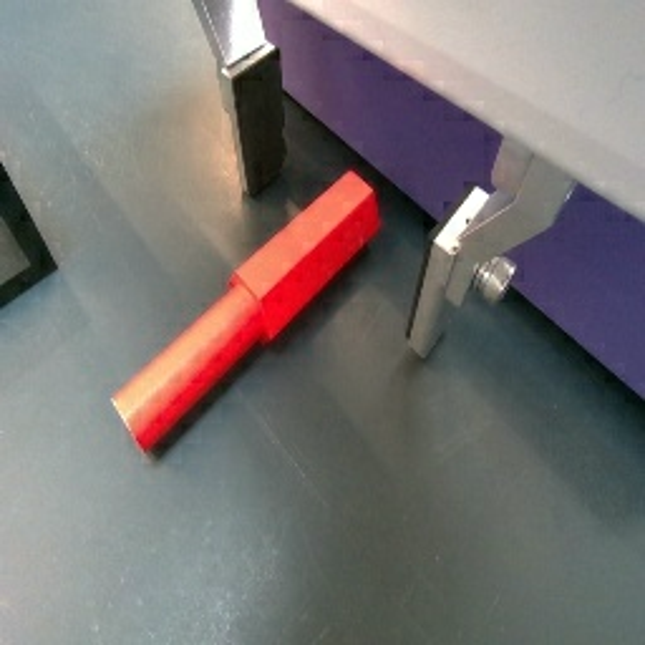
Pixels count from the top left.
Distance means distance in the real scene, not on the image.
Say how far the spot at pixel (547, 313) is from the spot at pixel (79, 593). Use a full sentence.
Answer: The spot at pixel (79, 593) lies at a distance from the spot at pixel (547, 313) of about 6.3 in.
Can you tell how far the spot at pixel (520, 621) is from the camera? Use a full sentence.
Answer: The range from the camera to the spot at pixel (520, 621) is 4.1 in.
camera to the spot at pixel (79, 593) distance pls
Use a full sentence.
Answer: In camera coordinates, the spot at pixel (79, 593) has a depth of 3.9 in.
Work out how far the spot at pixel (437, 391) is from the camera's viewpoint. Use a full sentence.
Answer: The spot at pixel (437, 391) appears at a camera distance of 5.2 in.
